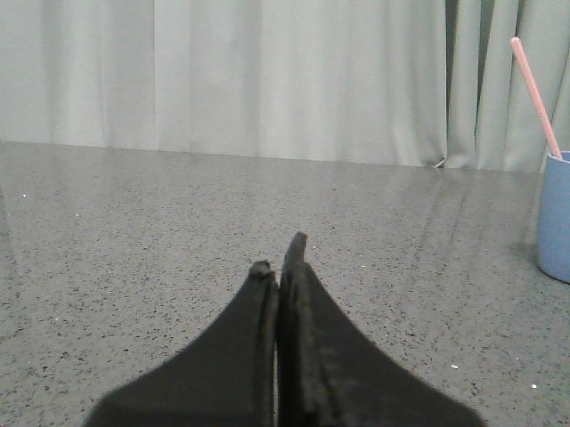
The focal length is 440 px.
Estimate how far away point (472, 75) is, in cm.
75.6
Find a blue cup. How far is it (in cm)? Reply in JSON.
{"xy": [553, 230], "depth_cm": 38.1}
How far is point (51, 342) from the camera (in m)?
0.27
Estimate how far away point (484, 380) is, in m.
0.26
